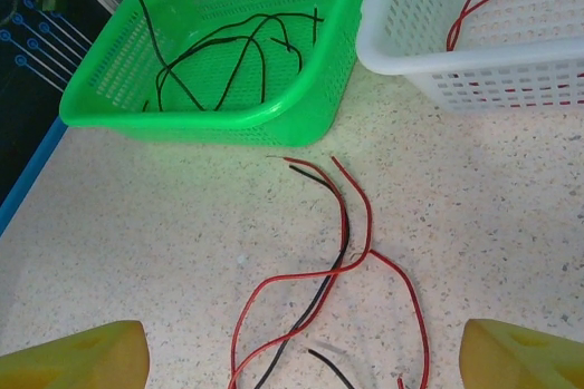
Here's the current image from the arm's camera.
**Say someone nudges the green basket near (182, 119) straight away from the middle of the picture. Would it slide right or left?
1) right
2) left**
2

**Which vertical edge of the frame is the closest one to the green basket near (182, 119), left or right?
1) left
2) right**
1

